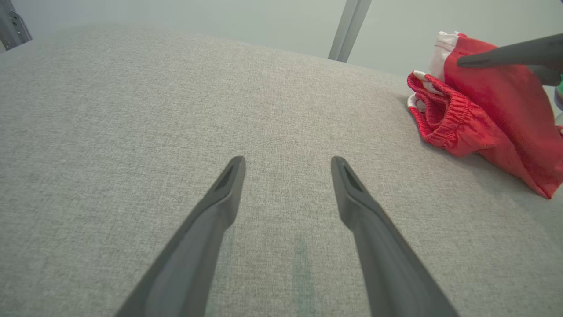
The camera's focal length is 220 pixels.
What distance is the point at (299, 226) from the camera at?
A. 0.149 meters
B. 0.298 meters
C. 0.074 meters
A
Which of the point at (478, 113) and the point at (424, 57) is at the front, depth-wise?
A. the point at (424, 57)
B. the point at (478, 113)
B
quick check: the point at (326, 163) or the point at (297, 61) closer to cam?
A. the point at (297, 61)
B. the point at (326, 163)
B
Is the point at (93, 152) set back farther from the camera than the point at (324, 23)?
A. Yes
B. No
B
